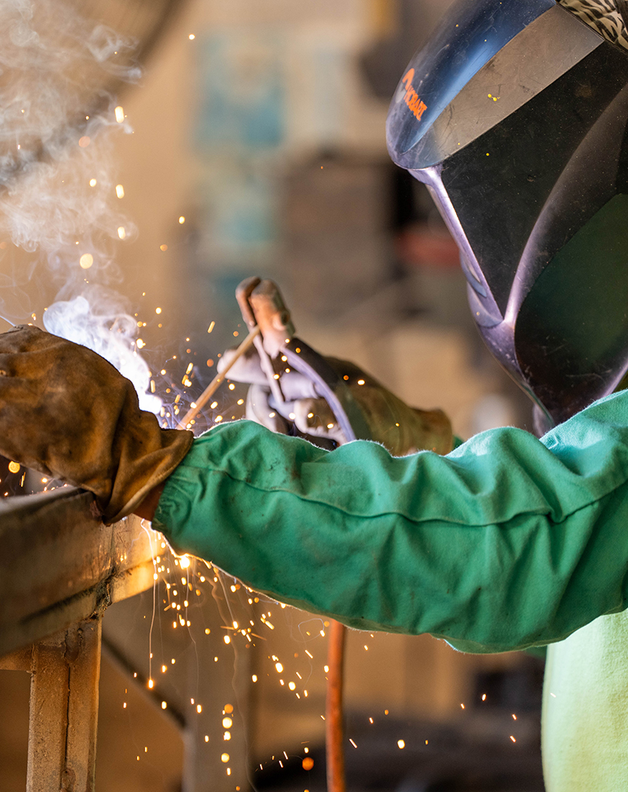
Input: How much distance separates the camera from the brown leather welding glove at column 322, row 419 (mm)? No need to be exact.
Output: about 1133 mm
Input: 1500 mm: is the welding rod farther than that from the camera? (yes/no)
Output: no
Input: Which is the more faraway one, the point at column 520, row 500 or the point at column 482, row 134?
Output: the point at column 482, row 134
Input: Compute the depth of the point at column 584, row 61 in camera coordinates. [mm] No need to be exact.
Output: about 1042 mm
